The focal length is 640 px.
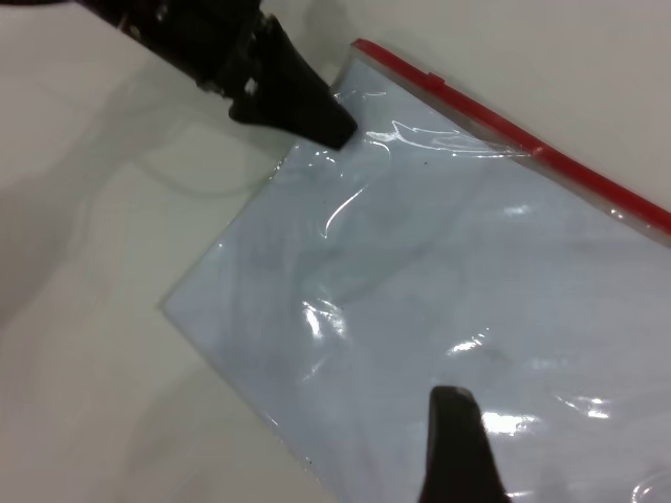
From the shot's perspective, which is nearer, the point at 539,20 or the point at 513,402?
the point at 513,402

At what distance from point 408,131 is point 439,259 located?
0.310 feet

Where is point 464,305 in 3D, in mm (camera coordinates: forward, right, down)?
(363, 77, 28)

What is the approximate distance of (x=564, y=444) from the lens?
32.0 cm

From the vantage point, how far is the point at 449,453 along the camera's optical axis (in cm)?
9.9

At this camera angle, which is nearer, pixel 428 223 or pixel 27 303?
pixel 428 223

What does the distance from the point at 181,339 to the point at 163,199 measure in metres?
0.113

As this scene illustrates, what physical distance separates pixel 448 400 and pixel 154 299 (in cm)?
35.6

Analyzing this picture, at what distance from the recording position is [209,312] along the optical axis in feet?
1.382

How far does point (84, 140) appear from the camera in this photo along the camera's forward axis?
526 millimetres

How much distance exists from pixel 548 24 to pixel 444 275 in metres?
0.181

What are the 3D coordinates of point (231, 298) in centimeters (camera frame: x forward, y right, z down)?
(41.9, -6.5, 2.7)

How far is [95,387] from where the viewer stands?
433mm

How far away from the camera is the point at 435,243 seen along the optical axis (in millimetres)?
384

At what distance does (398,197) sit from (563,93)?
0.384 feet

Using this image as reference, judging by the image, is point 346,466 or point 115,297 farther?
point 115,297

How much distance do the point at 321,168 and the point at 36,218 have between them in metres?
0.244

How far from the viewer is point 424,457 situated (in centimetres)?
34.0

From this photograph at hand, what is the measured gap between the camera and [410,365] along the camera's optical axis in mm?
361

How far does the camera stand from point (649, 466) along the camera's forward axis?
305 mm

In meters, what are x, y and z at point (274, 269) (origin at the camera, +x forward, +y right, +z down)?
(0.416, -0.036, 0.008)
